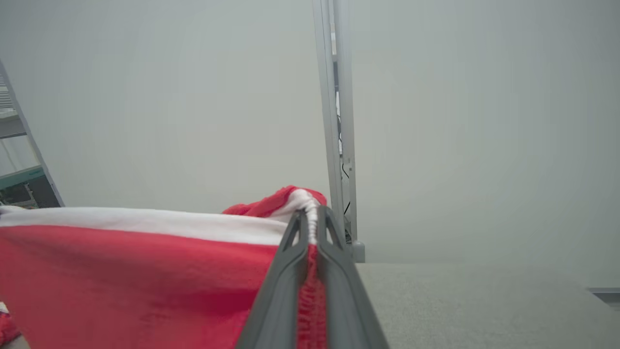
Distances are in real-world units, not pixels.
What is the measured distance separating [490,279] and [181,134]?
2.585 feet

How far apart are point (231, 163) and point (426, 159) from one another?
0.54m

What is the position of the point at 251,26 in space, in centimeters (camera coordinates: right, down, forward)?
(-13.8, -39.9, 56.6)

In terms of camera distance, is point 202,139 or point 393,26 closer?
point 393,26

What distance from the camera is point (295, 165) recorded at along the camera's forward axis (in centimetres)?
67.1

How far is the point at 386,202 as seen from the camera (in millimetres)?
674

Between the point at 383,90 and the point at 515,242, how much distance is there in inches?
22.03

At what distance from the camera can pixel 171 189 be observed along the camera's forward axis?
2.459 ft

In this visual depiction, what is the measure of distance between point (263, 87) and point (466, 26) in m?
0.48

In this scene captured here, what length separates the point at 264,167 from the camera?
0.69 metres

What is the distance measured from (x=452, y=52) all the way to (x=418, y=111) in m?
0.14

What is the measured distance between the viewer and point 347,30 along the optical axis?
0.55 metres

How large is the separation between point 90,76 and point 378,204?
0.90 meters

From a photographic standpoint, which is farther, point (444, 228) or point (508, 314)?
point (444, 228)

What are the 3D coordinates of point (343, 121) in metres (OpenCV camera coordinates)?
(0.087, -0.186, 0.620)

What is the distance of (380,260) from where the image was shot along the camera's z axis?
29.12 inches

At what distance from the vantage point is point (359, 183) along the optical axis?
0.67 meters

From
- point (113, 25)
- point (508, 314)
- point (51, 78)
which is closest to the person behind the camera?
point (508, 314)

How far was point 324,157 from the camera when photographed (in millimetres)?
654

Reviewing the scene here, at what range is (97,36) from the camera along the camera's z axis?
615 mm

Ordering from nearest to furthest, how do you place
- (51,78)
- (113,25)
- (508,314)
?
(508,314), (113,25), (51,78)

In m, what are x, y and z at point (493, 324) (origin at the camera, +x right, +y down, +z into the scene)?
(0.229, 0.163, 0.288)

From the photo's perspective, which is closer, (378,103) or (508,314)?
(508,314)
